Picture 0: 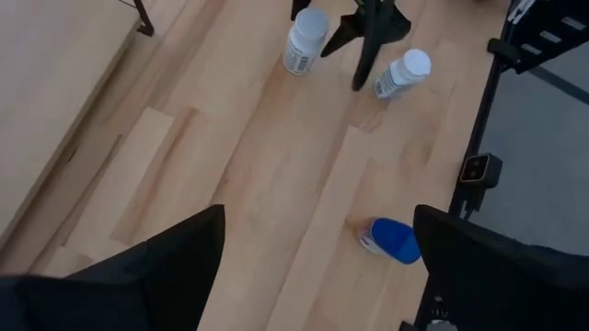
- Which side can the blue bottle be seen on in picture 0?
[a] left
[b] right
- [b]
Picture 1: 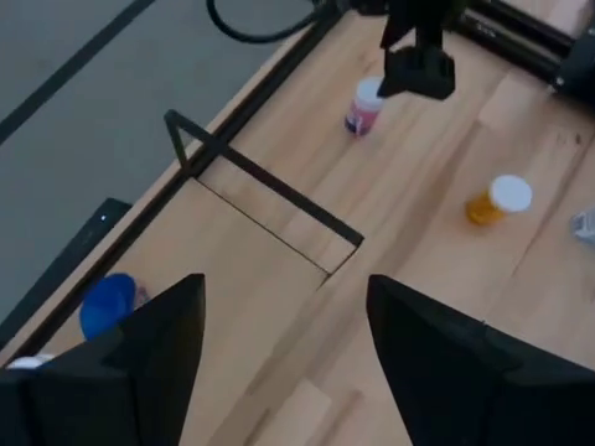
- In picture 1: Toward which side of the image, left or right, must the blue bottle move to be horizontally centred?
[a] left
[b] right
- [b]
